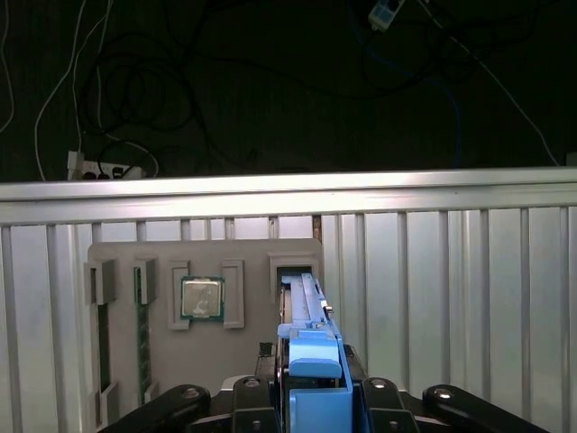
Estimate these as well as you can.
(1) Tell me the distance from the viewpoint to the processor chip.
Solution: The z-distance from the camera to the processor chip is 30.5 centimetres.
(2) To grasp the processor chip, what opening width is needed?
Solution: The width across the processor chip works out to 3.5 centimetres.
